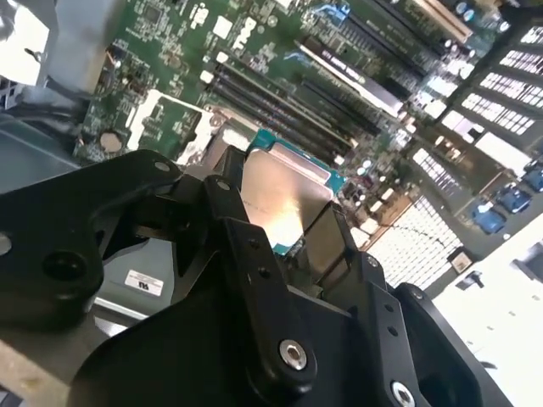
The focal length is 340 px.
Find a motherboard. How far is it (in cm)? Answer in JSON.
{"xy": [338, 76], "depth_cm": 23.3}
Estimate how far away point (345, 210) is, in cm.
37.2
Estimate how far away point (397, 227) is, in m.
0.329
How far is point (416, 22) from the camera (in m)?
0.276
